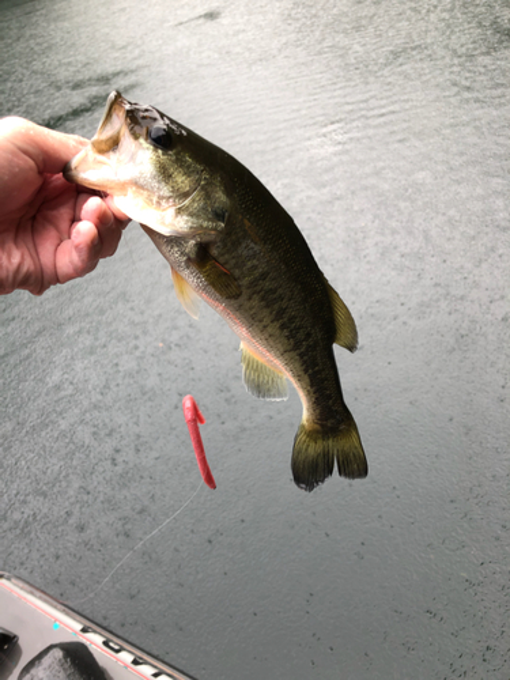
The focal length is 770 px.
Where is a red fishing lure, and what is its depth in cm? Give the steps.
Pixel: (196, 438)
Edge pixels: (188, 395), (210, 487)
Size in pixels = sqrt((210 - 188)^2 + (487 - 395)^2) = 95 px
True size: about 7.0 cm
Depth = focal length * true size / size in pixels = 770 * 7.0 / 95 = 56.7 cm
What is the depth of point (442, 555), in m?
0.604
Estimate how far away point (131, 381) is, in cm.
76.3
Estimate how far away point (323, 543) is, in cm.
61.9
